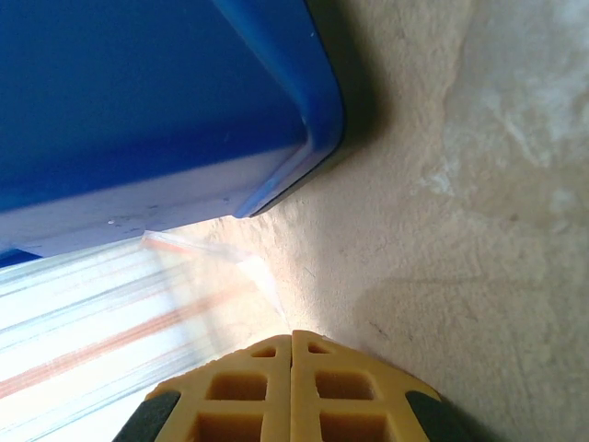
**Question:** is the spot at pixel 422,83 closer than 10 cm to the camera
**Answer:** Yes.

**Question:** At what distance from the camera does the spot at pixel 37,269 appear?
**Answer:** 83.6 cm.

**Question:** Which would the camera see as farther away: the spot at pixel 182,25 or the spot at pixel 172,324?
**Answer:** The spot at pixel 172,324.

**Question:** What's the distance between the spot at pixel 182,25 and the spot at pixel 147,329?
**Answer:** 92.0 cm.

